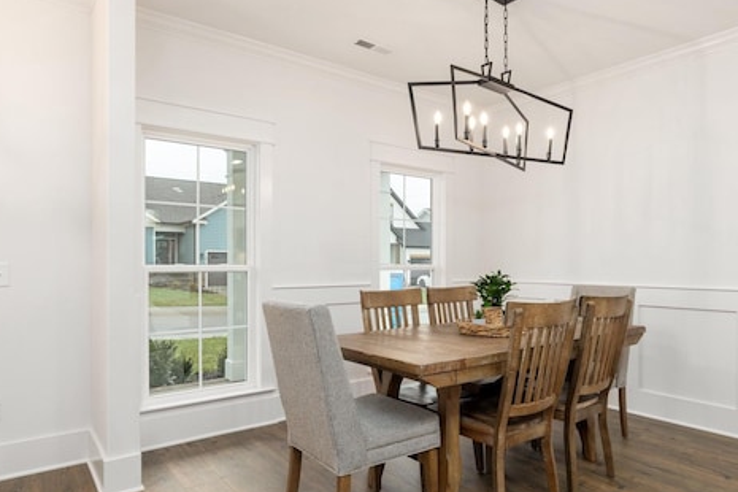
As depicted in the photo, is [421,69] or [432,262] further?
[432,262]

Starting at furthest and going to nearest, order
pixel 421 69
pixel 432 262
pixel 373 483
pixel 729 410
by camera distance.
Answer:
pixel 432 262 → pixel 421 69 → pixel 729 410 → pixel 373 483

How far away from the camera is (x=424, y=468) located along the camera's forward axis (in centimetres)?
230

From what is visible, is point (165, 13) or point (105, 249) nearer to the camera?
point (105, 249)

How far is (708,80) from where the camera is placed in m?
3.56

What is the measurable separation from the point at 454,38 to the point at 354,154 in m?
1.18

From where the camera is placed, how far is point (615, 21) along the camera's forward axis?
3341mm

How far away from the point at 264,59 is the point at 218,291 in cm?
166

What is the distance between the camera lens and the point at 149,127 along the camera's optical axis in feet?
11.4

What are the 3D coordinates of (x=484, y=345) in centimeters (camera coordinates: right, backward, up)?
(55, -249, -47)

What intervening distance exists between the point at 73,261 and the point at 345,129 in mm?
2121

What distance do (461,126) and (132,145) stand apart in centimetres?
309

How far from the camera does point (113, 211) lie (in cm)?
271

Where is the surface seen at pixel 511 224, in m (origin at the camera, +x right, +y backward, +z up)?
(1.34, -4.90, 0.20)

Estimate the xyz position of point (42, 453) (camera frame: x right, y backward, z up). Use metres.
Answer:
(-1.79, -3.02, -1.14)

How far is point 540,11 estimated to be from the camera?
10.7 feet

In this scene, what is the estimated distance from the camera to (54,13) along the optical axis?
124 inches

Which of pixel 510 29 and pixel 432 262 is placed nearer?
pixel 510 29

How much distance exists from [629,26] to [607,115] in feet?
2.91

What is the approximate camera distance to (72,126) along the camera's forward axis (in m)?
3.16

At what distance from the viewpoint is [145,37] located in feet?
11.3

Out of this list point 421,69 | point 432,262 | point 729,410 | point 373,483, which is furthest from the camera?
point 432,262

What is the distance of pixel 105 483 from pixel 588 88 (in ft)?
14.0
